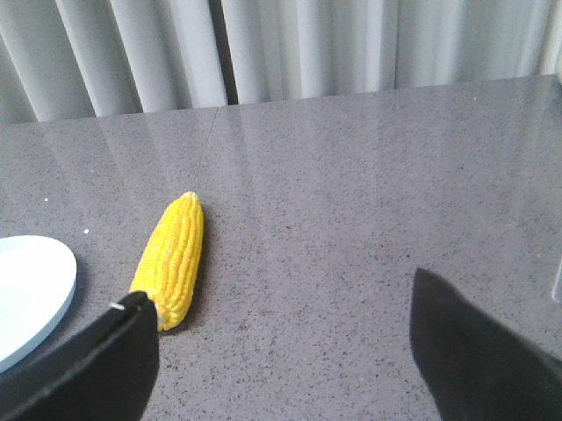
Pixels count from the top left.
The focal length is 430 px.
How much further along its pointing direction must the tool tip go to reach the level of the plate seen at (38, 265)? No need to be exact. 11 in.
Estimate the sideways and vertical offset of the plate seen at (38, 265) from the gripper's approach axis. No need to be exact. Left 10 in, down 6 in.
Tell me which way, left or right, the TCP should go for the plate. Left.
